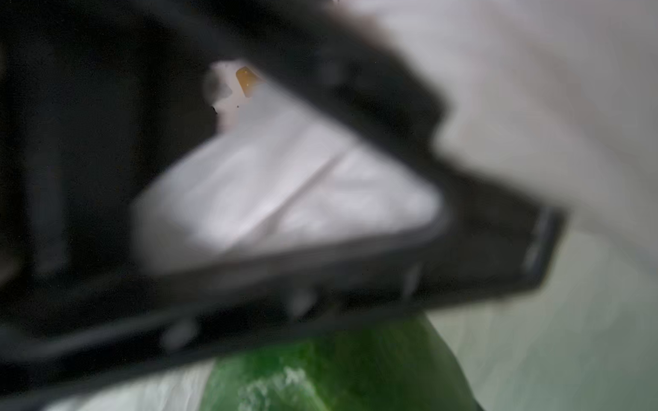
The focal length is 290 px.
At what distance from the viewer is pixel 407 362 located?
58 millimetres

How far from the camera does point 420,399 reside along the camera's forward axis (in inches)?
2.16

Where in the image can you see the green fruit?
(338, 403)

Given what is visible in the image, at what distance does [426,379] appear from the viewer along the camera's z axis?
58 mm

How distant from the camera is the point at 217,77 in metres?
0.05
